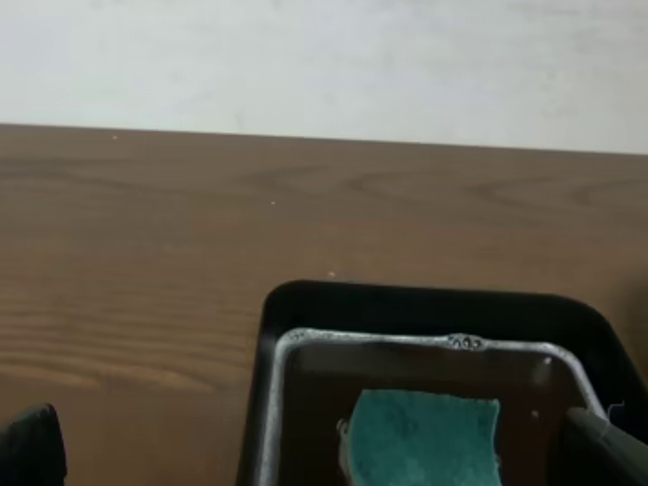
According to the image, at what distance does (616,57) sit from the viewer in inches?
22.56

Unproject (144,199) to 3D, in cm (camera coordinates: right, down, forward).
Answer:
(-14.9, -3.6, 48.5)

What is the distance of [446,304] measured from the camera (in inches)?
13.27

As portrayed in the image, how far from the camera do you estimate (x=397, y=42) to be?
0.56 metres

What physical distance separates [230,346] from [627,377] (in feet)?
0.70

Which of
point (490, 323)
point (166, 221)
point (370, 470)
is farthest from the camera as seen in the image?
point (166, 221)

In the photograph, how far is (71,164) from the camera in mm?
528

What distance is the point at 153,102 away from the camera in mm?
584

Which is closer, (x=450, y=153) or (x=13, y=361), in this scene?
(x=13, y=361)

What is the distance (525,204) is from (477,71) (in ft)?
0.49

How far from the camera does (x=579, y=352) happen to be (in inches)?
13.17

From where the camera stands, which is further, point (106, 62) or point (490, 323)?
point (106, 62)

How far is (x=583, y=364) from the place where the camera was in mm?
331

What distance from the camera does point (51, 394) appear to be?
30.6 centimetres

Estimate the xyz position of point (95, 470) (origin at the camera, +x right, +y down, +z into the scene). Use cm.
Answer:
(-10.5, 10.4, 27.0)

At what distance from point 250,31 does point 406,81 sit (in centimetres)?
15.8

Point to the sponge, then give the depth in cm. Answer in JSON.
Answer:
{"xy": [434, 481], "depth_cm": 24.8}

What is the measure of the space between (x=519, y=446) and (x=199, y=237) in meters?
0.26
